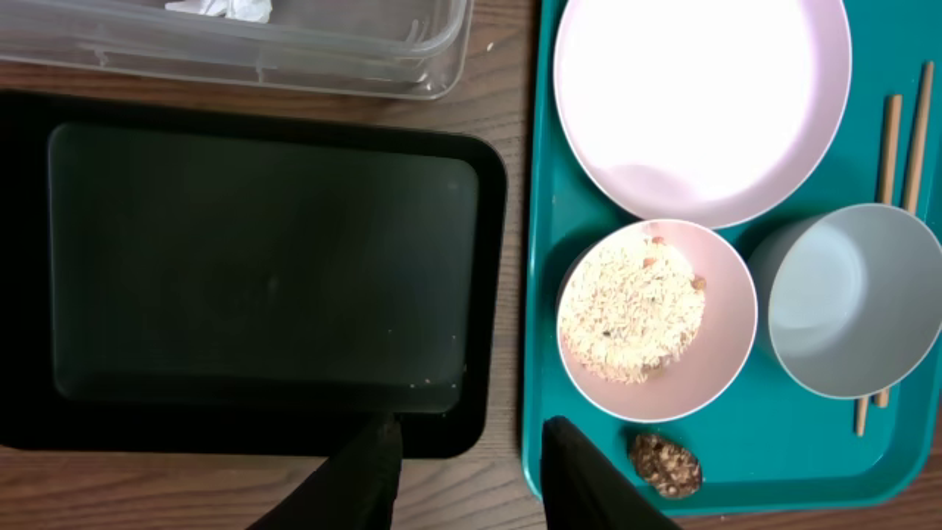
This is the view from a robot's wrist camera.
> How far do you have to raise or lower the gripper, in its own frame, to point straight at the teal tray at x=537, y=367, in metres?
The gripper's vertical error to the teal tray at x=537, y=367, expressed in its own frame, is 0.126 meters down.
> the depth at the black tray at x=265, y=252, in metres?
Estimated at 0.289 meters.
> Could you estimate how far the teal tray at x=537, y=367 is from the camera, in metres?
About 0.315 meters.
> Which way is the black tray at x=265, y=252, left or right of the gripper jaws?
Left, I think.
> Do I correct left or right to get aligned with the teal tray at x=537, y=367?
Looks like right.
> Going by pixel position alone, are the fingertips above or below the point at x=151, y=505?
In the frame, the fingertips are above the point at x=151, y=505.
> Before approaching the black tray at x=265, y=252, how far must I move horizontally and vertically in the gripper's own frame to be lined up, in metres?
The gripper should go 0.125 meters to the left and 0.047 meters down.
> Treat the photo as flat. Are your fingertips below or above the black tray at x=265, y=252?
The fingertips appear below the black tray at x=265, y=252 in the photo.
